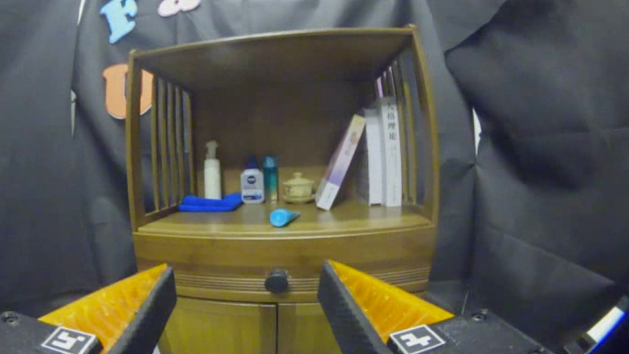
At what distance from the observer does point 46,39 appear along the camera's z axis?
695 millimetres

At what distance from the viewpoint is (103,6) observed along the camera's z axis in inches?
32.78

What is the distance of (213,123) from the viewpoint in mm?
659

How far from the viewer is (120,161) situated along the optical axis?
87.2 cm

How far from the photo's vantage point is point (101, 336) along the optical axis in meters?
0.065

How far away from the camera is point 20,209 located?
2.090ft

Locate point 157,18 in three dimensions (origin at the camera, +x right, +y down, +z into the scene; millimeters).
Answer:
(-546, -672, 840)

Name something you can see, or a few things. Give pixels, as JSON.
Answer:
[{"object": "dark round knob", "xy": [276, 281]}, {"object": "folded blue cloth", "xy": [210, 204]}]

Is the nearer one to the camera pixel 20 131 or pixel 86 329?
pixel 86 329

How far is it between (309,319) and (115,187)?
2.961 ft

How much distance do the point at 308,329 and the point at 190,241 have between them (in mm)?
201

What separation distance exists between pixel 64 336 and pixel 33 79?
4.003 ft

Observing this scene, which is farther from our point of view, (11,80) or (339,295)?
(11,80)

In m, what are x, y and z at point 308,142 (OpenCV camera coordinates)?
(-0.013, -0.089, 0.673)

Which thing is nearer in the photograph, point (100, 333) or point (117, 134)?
point (100, 333)

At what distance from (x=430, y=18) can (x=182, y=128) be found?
0.852 m

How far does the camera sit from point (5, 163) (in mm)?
585

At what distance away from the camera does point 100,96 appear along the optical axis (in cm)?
85.1
